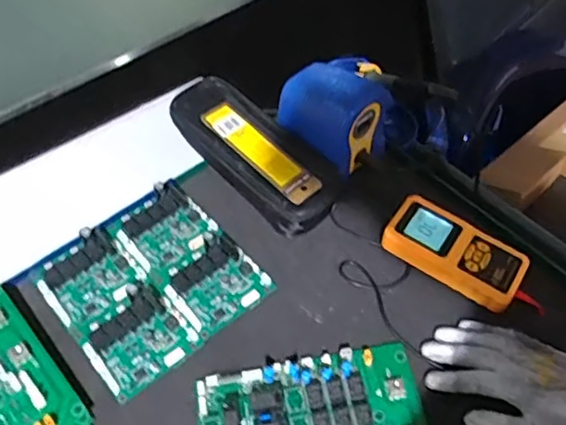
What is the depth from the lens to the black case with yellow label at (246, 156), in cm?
67.4
